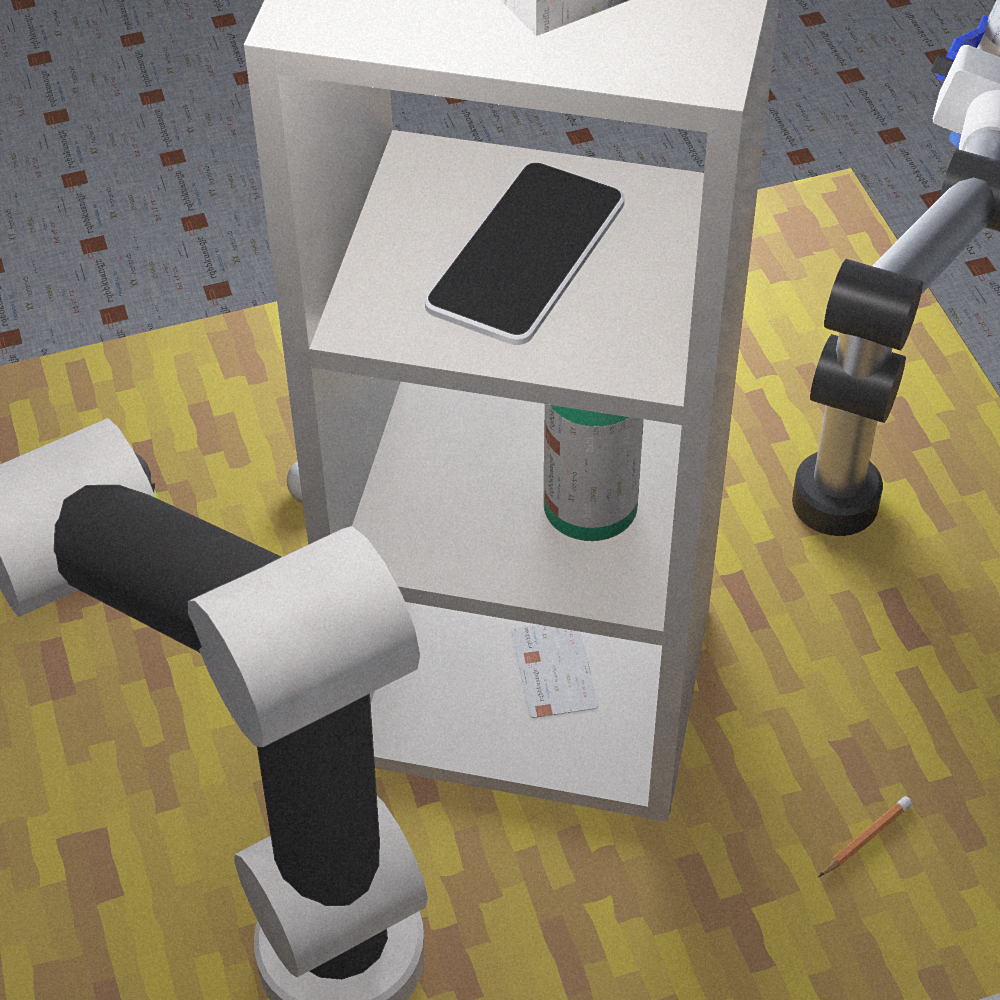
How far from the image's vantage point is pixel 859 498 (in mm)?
1713

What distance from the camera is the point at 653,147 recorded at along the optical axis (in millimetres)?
3165

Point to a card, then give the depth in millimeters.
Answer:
[554,670], 1628 millimeters

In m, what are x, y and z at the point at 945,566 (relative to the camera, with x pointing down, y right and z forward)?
(0.055, 0.367, 1.711)

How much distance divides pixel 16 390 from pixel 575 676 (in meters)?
0.586

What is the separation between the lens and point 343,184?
1.256 meters

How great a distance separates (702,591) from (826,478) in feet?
0.834

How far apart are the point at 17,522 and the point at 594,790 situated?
524 millimetres

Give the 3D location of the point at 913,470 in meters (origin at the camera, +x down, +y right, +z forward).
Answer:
(-0.025, 0.354, 1.778)

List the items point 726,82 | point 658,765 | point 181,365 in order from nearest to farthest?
point 726,82
point 658,765
point 181,365

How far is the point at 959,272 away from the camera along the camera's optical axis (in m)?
2.987

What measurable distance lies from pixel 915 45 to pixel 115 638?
82.14 inches

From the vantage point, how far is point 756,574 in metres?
1.708

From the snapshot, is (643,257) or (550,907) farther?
(550,907)

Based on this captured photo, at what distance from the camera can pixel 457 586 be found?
4.603ft

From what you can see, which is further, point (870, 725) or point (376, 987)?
point (870, 725)

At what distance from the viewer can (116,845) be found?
5.088ft

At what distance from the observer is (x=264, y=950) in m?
1.456
